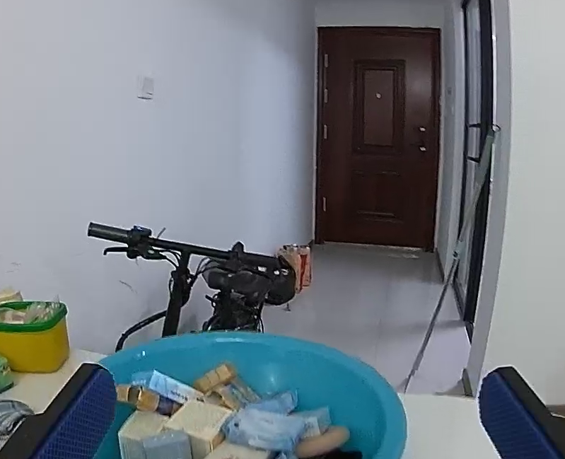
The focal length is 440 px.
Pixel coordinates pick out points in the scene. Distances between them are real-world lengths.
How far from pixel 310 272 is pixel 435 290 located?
0.97 meters

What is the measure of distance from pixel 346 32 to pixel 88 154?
347.3 centimetres

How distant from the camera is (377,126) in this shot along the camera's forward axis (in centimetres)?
406.3

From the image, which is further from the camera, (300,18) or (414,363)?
(300,18)

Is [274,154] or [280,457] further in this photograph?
[274,154]

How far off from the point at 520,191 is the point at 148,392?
4.594 feet

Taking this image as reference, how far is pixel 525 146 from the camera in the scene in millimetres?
1340

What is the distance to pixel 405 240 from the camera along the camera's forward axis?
4.23 metres

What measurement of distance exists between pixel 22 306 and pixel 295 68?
309.7 cm

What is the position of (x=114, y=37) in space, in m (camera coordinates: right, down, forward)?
(-0.536, -0.611, 1.215)

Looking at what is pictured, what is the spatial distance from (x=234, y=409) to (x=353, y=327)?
2142 millimetres

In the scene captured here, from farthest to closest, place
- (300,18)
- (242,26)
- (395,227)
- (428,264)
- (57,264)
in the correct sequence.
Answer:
(395,227)
(428,264)
(300,18)
(242,26)
(57,264)

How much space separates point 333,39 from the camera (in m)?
4.01

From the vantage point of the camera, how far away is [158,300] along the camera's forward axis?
1.62 m

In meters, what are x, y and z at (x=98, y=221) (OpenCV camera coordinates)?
(-0.567, -0.029, 1.258)

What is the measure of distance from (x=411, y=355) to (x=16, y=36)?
2.18 metres

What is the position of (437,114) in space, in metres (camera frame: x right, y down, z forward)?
(1.469, -1.101, 3.870)

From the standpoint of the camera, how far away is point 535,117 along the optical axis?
130.5 cm

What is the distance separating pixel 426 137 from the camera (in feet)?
12.95

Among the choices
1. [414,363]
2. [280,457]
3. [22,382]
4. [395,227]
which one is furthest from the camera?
[395,227]

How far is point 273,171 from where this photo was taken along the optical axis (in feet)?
9.76

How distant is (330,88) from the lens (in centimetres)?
411.5

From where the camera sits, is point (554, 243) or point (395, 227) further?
point (395, 227)
